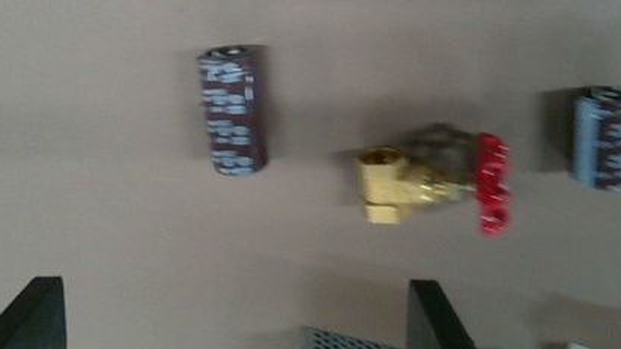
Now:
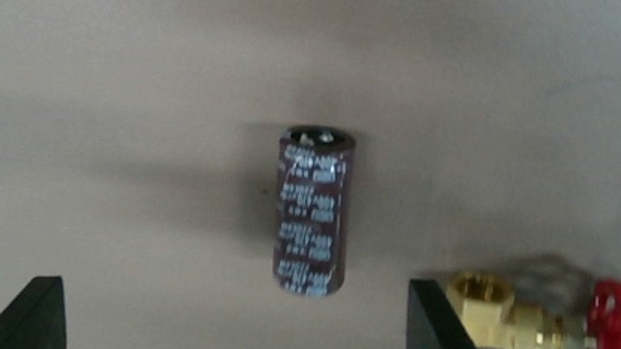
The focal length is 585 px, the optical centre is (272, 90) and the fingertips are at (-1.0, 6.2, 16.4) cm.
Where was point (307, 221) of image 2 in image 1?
[226, 116]
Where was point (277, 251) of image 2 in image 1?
[209, 144]
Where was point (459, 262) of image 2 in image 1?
[365, 140]
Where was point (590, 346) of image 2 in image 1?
[471, 190]
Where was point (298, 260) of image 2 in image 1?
[225, 149]
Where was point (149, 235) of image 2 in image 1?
[116, 154]
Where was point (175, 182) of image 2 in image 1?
[128, 107]
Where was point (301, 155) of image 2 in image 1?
[212, 65]
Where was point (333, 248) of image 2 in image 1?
[251, 135]
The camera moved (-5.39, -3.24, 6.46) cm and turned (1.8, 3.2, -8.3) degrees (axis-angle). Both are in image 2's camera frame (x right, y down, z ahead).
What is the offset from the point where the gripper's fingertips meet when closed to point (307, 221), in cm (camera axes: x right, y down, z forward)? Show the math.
Same point in image 1: (226, 116)
Lens distortion: small
With the camera's turn undone = (226, 116) rotated by (-1.8, -3.2, 8.3) degrees = (188, 125)
Parallax in x = 188 − 307 = -119 px
Pixels from centre = 188 − 272 = -84 px
Depth = (focal length × move right − pixels from centre × move ahead) ÷ parallax = (585 × (-5.39) − (-84) × 6.46) ÷ (-119) = (-3153.15 − (-542.64)) ÷ (-119) = -2610.51 ÷ (-119) = 21.9 cm
Right of the camera = (x − centre x) × depth ÷ focal length = (307 − 272) × 21.9 ÷ 585 = 1.3 cm
Down from the camera = (y − centre y) × depth ÷ focal length = (221 − 90) × 21.9 ÷ 585 = 4.9 cm
Offset = (right, down, depth) − fingertips = (1.3, 4.9, 21.9) − (-1.0, 6.2, 16.4) = (2.3, -1.3, 5.5) cm
If I closed now, would that point be between the fingertips? no
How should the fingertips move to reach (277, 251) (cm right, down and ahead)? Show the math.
Same point in image 1: (209, 144)
Lens distortion: small
With the camera's turn undone = (209, 144) rotated by (-1.8, -3.2, 8.3) degrees = (167, 151)
Parallax in x = 167 − 277 = -110 px
Pixels from centre = 167 − 272 = -105 px
Depth = (focal length × move right − pixels from centre × move ahead) ÷ parallax = (585 × (-5.39) − (-105) × 6.46) ÷ (-110) = (-3153.15 − (-678.3)) ÷ (-110) = -2474.85 ÷ (-110) = 22.5 cm
Right of the camera = (x − centre x) × depth ÷ focal length = (277 − 272) × 22.5 ÷ 585 = 0.2 cm
Down from the camera = (y − centre y) × depth ÷ focal length = (251 − 90) × 22.5 ÷ 585 = 6.2 cm
Offset = (right, down, depth) − fingertips = (0.2, 6.2, 22.5) − (-1.0, 6.2, 16.4) = (1.2, 0.0, 6.1) cm
If I closed now, would that point be between the fingertips? no
